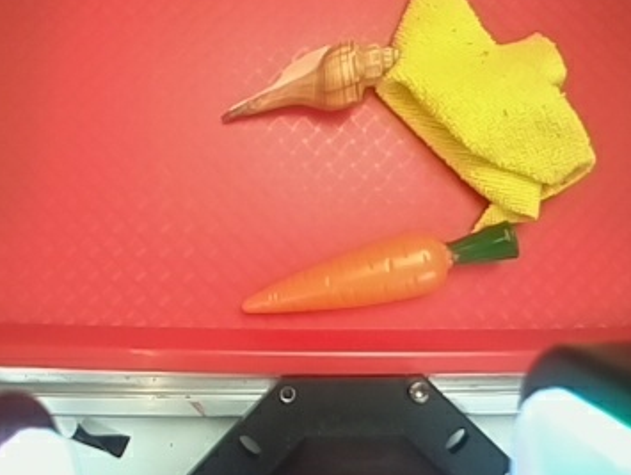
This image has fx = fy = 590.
Input: Would you say the carrot located at (368, 273) sits under 0.11 meters away from the camera? Write 1 for yes and 0 for no.
Output: 0
Input: Would you say the shell located at (319, 80) sits under 0.2 meters away from the camera? Write 1 for yes and 0 for no.
Output: 0
Input: Would you say the spot at pixel (619, 253) sits under 0.48 meters away from the camera? Write 1 for yes and 0 for no.
Output: 1
